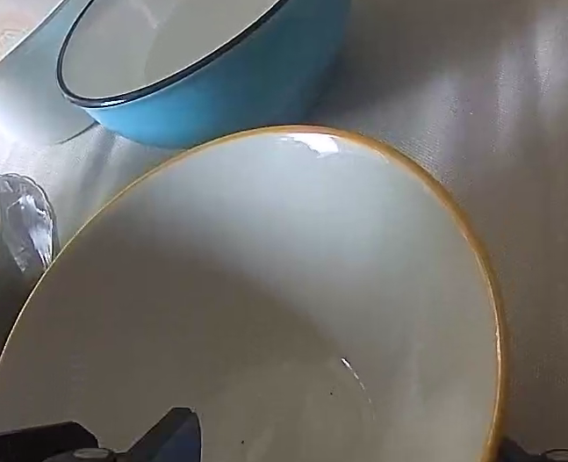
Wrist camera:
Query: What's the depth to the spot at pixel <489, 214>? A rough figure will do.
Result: approximately 22 centimeters
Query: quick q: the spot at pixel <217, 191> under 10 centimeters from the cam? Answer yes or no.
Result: no
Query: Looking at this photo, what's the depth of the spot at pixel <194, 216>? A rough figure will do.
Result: approximately 18 centimeters
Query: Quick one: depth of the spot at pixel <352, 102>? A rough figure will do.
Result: approximately 28 centimeters
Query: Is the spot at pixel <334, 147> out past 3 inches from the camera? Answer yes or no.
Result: yes
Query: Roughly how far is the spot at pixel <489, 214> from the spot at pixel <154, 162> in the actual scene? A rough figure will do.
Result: approximately 18 centimeters
